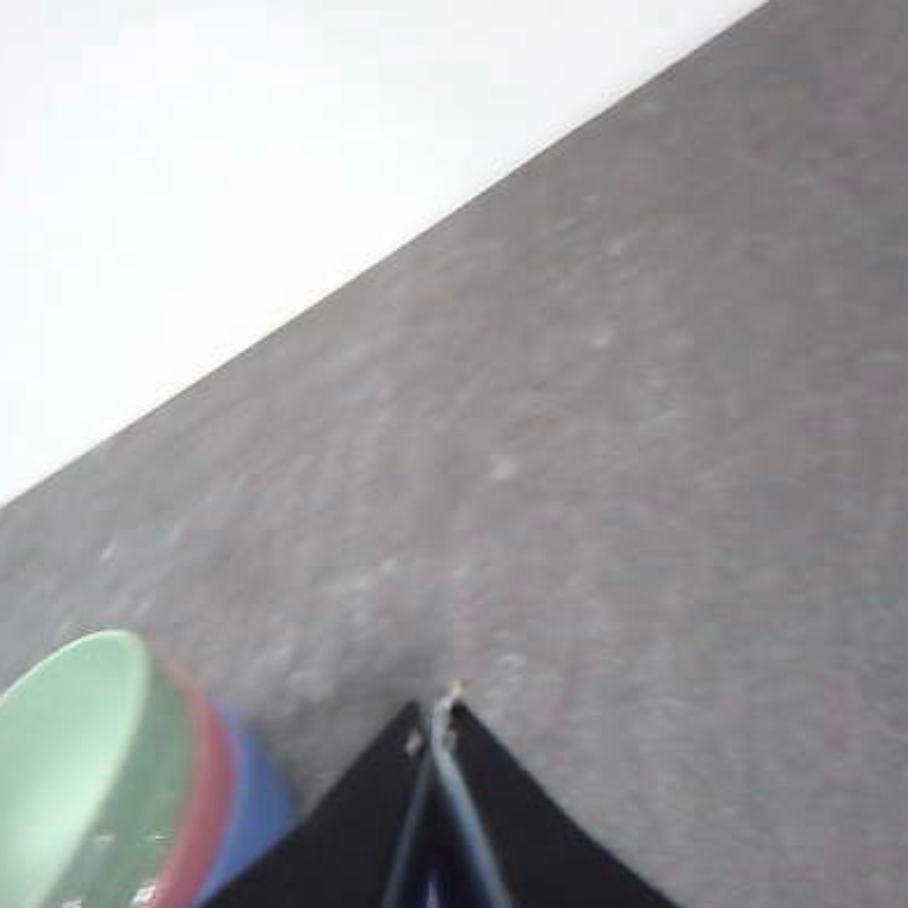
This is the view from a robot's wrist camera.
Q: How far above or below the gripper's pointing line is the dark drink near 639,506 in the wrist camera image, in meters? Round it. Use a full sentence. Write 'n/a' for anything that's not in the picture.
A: n/a
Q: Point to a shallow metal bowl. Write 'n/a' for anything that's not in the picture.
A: n/a
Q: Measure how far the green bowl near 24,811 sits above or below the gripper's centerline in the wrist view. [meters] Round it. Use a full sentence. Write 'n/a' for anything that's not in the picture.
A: The end-effector-frame vertical offset from the gripper line to the green bowl near 24,811 comes out to 0.19 metres down.
